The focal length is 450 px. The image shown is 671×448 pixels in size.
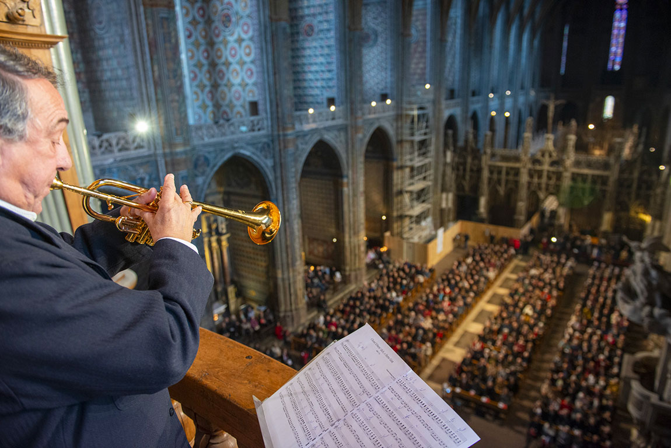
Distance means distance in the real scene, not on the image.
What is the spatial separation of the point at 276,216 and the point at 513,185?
2352cm

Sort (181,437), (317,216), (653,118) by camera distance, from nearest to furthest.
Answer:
(181,437)
(317,216)
(653,118)

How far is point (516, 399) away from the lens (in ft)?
40.2

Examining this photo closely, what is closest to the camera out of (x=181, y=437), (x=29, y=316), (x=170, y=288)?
(x=29, y=316)

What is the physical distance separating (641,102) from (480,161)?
19.4 m

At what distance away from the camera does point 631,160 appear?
68.3 feet

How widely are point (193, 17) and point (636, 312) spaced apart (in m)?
14.9

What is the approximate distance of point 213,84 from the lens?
50.3 ft

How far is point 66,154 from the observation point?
150 centimetres

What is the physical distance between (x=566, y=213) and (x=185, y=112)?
2265 centimetres

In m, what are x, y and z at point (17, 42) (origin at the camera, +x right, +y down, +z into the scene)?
(-2.03, -1.16, 2.87)

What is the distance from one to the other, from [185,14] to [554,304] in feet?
51.9

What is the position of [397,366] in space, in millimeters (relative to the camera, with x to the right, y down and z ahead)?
(231, 528, 1669)

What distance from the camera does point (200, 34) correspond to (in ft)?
48.1

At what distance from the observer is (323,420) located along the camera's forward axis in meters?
1.55

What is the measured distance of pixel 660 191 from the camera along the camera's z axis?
19.0 metres

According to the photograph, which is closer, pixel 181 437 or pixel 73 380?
pixel 73 380

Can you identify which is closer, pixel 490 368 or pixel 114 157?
pixel 114 157

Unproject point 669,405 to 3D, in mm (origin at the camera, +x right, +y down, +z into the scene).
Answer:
(7091, 3846, 9531)

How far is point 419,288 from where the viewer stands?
18.1m

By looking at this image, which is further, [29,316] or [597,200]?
[597,200]

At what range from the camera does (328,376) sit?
1677mm

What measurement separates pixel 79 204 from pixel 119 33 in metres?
8.81
